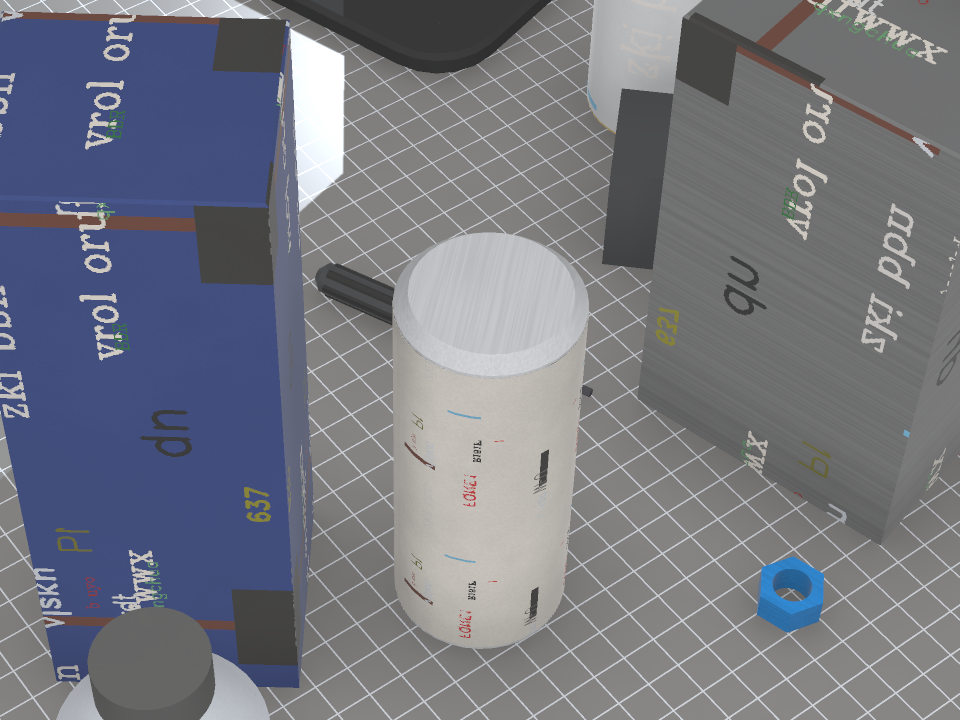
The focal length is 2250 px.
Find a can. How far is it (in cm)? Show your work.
Position in the image: (485, 435)
Edge pixels: (393, 440), (576, 440)
Size in pixels = 576 - 393 = 183 px
Physical size ≈ 5.2 cm
Depth = focal length · physical size / size in pixels = 2250 · 5.2 / 183 = 63.9 cm
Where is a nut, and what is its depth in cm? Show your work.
Position in the image: (795, 580)
Edge pixels: (788, 631), (792, 557)
Size in pixels = √((792 - 788)² + (631 - 557)²) = 74 px
Physical size ≈ 2.4 cm
Depth = focal length · physical size / size in pixels = 2250 · 2.4 / 74 = 73.0 cm
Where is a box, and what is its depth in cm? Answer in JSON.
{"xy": [156, 328], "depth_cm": 55.8}
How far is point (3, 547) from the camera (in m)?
0.710
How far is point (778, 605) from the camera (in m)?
0.690
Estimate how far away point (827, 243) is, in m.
0.650
